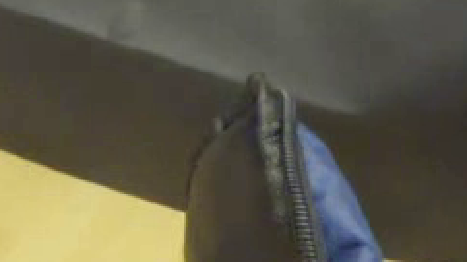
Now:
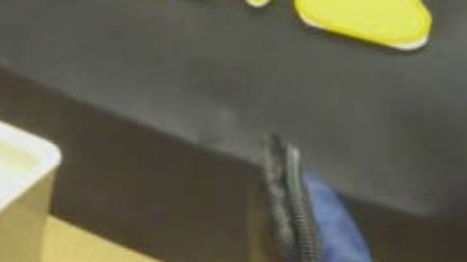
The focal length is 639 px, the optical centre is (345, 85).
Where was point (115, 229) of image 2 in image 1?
[22, 142]
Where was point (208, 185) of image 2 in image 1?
[117, 86]
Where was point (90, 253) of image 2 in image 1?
out of view
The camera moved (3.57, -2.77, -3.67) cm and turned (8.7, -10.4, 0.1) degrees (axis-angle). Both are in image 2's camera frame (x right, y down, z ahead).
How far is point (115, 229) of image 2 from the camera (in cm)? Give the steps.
In image 1: (22, 142)
Lens distortion: too large to triangulate
Estimated depth ≈ 75.6 cm
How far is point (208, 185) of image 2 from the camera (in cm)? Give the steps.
In image 1: (117, 86)
Lens distortion: too large to triangulate
Estimated depth ≈ 71.9 cm
